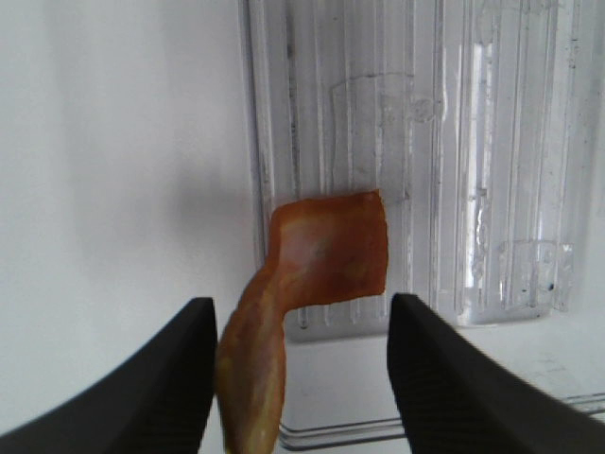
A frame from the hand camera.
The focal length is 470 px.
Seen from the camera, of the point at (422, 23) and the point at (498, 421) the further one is the point at (422, 23).
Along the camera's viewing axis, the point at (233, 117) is 6.7in out.
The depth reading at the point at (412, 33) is 6.8in.
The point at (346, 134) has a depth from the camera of 6.9in.
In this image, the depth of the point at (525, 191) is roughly 7.5in.
